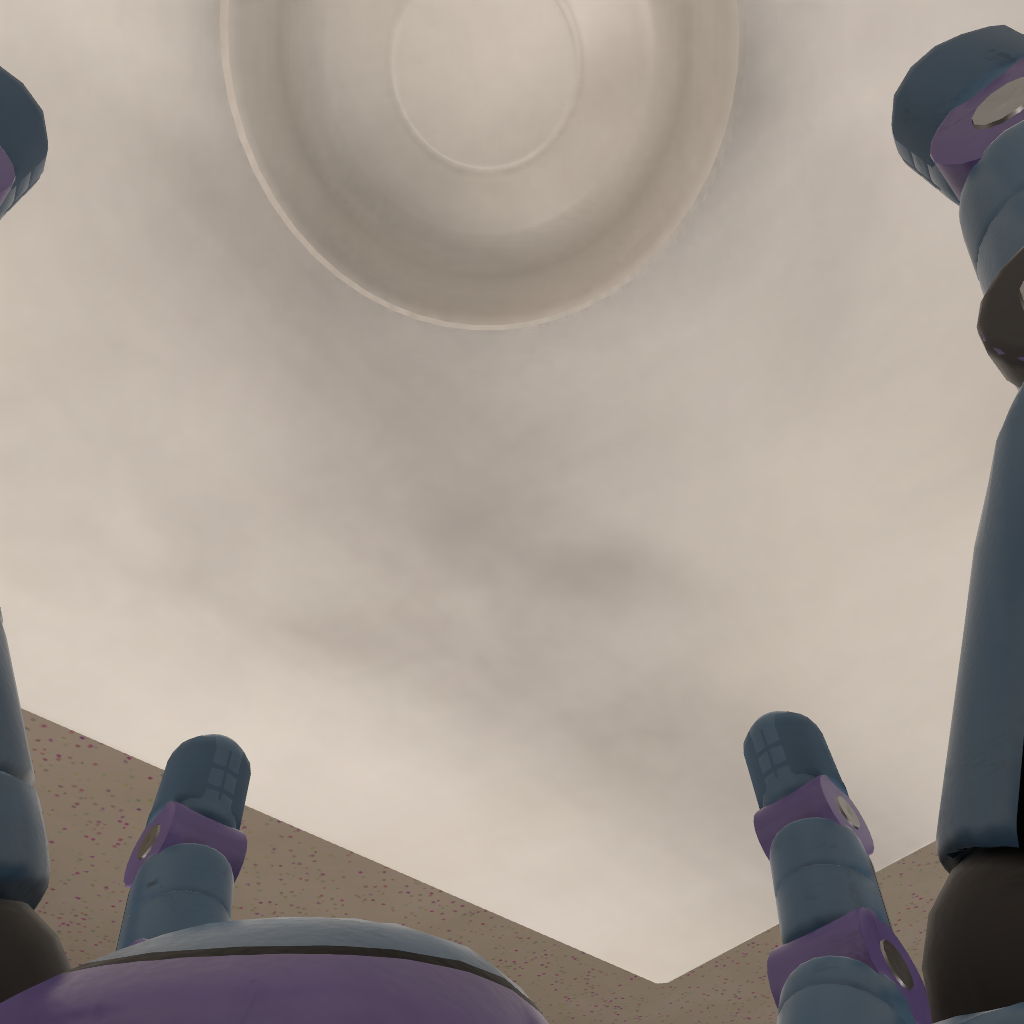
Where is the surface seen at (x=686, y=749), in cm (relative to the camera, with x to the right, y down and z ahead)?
(7.7, 10.5, 34.9)

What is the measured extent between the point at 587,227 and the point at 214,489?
0.15 metres

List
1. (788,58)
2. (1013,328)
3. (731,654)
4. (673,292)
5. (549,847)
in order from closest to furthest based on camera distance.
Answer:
1. (1013,328)
2. (788,58)
3. (673,292)
4. (731,654)
5. (549,847)

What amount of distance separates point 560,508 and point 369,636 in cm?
9.1

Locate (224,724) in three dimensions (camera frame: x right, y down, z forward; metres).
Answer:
(-0.119, 0.088, 0.326)

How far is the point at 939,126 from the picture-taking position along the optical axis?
0.363ft

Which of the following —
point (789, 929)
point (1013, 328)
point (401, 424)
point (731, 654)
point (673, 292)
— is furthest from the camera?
point (731, 654)

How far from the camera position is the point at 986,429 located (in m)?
0.26

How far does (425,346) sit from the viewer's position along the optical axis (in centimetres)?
23.7

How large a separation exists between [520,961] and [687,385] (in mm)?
2021

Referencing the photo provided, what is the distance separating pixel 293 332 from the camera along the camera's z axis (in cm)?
23.3

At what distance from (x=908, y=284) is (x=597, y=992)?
222.0 centimetres

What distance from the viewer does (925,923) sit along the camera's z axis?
1905 mm

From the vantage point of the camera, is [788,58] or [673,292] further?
[673,292]

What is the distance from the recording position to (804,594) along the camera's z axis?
0.985ft

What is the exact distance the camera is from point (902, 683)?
0.33 meters

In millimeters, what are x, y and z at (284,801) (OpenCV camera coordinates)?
(-103, 131, 357)

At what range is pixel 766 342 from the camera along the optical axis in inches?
9.50

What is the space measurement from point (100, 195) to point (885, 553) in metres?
0.28

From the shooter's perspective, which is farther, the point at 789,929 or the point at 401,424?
the point at 401,424

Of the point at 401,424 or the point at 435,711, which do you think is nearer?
the point at 401,424

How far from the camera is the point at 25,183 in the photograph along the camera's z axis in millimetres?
120

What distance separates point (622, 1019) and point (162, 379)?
238.1 cm
